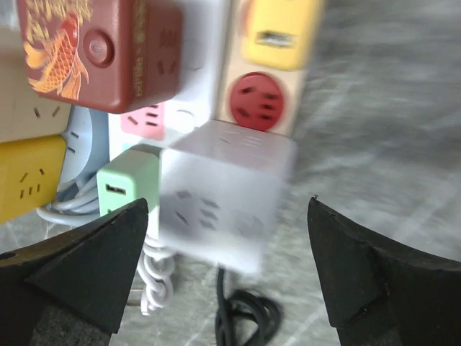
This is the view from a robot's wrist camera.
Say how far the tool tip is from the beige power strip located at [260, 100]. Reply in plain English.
Estimated at 6.7 centimeters.
